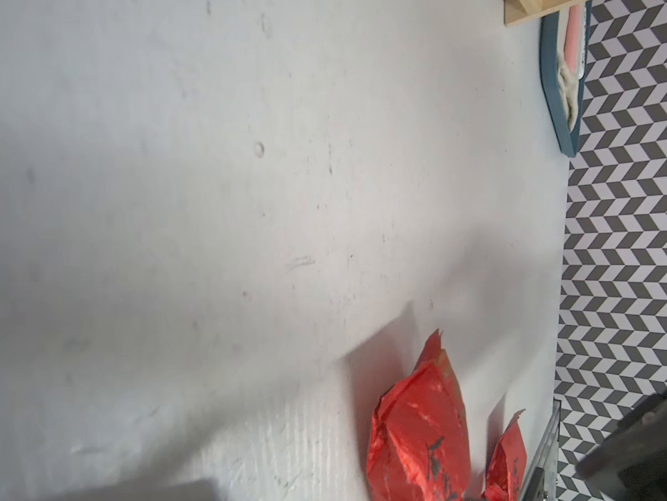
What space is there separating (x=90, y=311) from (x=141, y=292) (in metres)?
0.010

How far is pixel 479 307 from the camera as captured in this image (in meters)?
0.262

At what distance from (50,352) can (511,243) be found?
336 millimetres

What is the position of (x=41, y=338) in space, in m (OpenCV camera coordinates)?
(-0.051, 0.015, 0.065)

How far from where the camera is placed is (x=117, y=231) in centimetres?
7.5

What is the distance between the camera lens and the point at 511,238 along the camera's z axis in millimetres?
327

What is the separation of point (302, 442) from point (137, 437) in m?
0.056

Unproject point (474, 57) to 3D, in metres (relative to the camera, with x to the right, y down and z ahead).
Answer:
(0.086, -0.107, 0.240)

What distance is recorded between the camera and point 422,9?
7.17 inches

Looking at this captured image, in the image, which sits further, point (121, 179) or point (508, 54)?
point (508, 54)

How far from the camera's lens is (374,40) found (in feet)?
0.493

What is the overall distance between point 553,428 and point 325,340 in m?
0.624

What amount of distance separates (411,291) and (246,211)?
101mm

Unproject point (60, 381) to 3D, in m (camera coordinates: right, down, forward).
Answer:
(-0.050, 0.023, 0.066)

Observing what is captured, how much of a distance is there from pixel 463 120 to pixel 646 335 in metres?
0.588

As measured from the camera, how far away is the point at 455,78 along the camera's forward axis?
0.710 ft

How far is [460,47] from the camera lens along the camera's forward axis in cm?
22.3

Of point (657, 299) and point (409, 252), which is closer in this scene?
point (409, 252)

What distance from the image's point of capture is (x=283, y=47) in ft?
0.369

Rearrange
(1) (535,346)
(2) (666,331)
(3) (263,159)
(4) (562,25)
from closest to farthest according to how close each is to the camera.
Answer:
1. (3) (263,159)
2. (4) (562,25)
3. (1) (535,346)
4. (2) (666,331)

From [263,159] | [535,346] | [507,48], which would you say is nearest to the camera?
[263,159]

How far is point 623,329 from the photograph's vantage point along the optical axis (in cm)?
59.6
